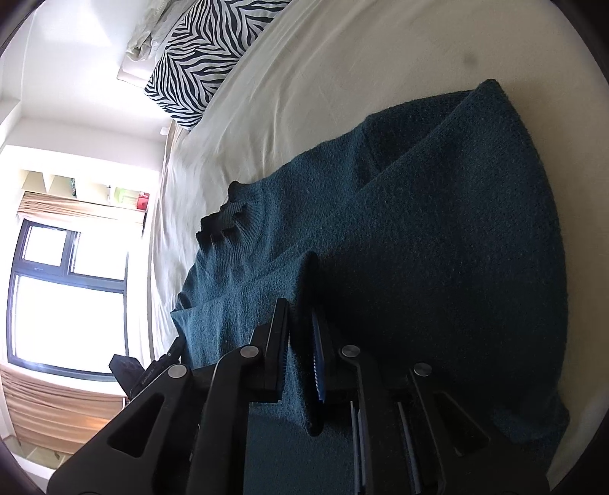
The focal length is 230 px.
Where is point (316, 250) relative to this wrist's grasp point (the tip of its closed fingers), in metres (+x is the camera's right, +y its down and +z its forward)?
(0.009, -0.033, 0.013)

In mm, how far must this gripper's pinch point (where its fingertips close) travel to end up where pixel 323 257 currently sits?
32

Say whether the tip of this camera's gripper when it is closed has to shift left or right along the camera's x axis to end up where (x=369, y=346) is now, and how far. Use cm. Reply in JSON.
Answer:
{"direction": "right", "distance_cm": 3.5}

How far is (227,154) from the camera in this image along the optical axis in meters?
0.302

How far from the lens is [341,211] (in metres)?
0.133

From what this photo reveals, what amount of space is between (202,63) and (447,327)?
0.713m

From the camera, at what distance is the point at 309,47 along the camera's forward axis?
191 mm

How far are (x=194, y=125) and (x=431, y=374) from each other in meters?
0.798

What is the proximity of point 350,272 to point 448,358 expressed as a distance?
68 mm

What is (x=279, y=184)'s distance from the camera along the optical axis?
0.188 meters

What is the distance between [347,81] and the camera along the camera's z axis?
146mm

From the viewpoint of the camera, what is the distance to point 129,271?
1969 millimetres

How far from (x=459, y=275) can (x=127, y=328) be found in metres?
2.583

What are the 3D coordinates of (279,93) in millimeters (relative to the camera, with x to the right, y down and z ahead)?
(-22, -166, 221)

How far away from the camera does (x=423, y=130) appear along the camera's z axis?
3.92 inches

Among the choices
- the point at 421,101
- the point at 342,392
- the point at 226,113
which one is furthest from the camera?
the point at 226,113

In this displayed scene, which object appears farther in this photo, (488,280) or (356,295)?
(356,295)

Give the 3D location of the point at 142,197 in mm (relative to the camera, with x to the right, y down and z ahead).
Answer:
(-1594, -477, 1978)

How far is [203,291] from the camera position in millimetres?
284

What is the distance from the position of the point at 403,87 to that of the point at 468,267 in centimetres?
10.9

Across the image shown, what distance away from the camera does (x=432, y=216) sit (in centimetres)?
9.2

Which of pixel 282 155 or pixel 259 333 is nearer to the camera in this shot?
pixel 259 333

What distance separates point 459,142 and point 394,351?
0.104m

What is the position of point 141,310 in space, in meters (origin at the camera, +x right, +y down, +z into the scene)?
(-1.299, 0.549, 1.554)

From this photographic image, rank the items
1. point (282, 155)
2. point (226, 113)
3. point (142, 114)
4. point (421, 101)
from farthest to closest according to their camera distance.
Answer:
point (142, 114), point (226, 113), point (282, 155), point (421, 101)

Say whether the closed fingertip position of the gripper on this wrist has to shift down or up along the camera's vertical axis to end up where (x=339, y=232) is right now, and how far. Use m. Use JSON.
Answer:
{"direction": "up", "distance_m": 0.043}

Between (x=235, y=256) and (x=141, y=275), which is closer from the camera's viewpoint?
(x=235, y=256)
